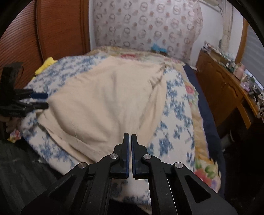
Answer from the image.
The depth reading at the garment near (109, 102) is twenty-one centimetres.
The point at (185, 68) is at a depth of one hundred thirteen centimetres.
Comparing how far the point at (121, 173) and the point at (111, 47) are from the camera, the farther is the point at (111, 47).
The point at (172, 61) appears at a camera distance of one hundred twenty centimetres.
